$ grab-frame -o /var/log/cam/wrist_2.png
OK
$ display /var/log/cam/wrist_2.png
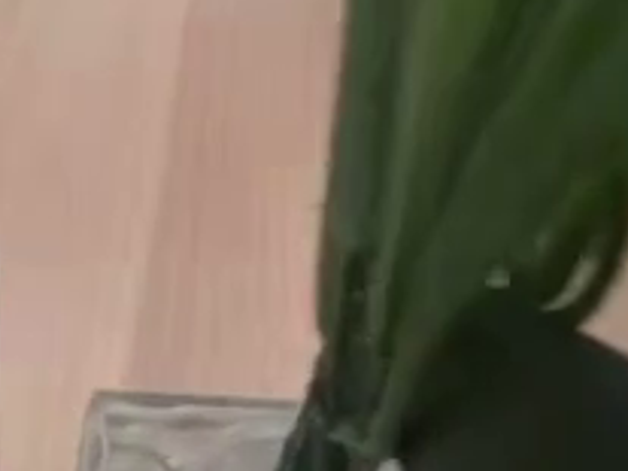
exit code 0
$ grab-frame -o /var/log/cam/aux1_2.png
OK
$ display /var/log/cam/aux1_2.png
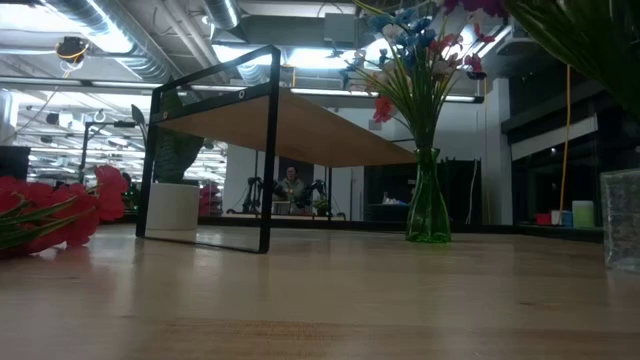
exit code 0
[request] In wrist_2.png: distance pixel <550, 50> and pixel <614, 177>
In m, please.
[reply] 0.014 m
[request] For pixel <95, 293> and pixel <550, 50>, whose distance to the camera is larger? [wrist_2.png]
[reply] Pixel <95, 293>
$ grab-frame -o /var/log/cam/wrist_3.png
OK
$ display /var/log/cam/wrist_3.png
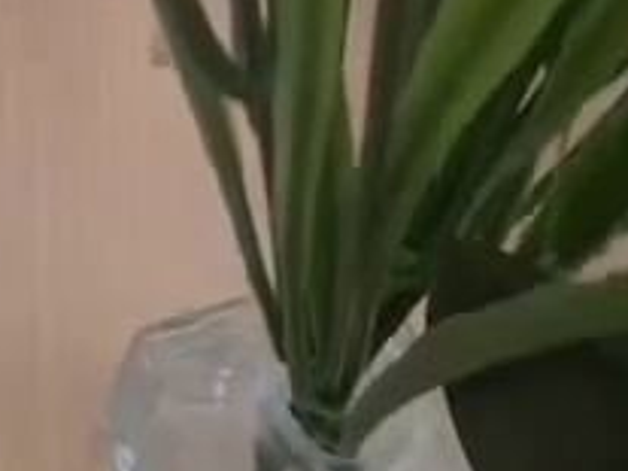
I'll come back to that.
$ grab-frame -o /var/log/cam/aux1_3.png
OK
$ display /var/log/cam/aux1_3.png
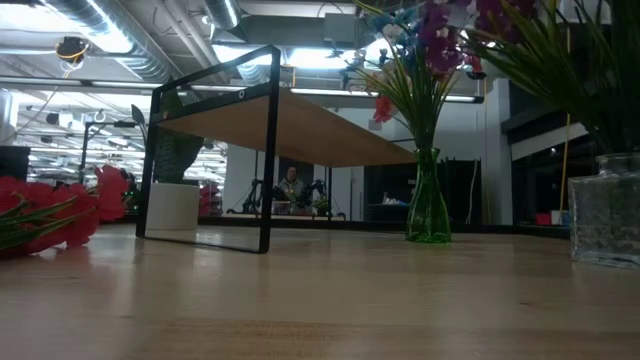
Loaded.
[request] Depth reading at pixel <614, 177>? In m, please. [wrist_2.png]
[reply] 0.087 m
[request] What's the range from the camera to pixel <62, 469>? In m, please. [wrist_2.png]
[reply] 0.217 m
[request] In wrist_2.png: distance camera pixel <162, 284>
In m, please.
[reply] 0.253 m
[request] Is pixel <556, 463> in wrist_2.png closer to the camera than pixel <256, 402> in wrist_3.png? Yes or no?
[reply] Yes
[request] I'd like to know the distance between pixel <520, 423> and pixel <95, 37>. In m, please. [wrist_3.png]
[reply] 0.216 m
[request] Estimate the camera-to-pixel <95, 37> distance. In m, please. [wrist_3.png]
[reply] 0.280 m
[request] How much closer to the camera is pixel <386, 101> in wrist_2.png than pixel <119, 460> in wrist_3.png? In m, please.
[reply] 0.150 m
